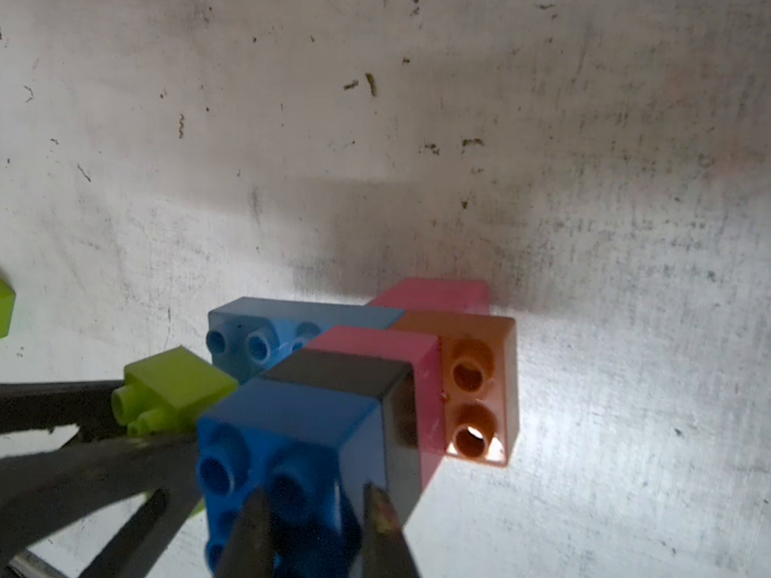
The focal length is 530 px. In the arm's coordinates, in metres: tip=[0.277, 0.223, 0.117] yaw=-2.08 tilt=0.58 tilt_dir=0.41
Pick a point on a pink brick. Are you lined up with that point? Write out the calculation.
Pink brick: at (416, 293)
Where the gripper would land: (323, 525)
Error right in the picture ≈ -0.016 m, ignoring height (the point only appears right of the landing spot because of the viewpoint)
Error up in the picture ≈ 0.016 m
Picture right, in the arm's axes = (cos(yaw), sin(yaw)) = (cos(-2.08), sin(-2.08)) = (-0.487, -0.873)
Picture up, in the arm's axes = (-sin(yaw), cos(yaw)) = (0.873, -0.487)
Move = error right × picture right + error up × picture up = -0.016 × (-0.487, -0.873) + 0.016 × (0.873, -0.487) = (0.022, 0.006) m
Target = tip + move = (0.277, 0.223) + (0.022, 0.006) = (0.299, 0.229) m
Distance to move = √(0.022² + 0.006²) = 0.023 m
Lined up (within 0.02 m)? 0.023 ≥ 0.02, so no
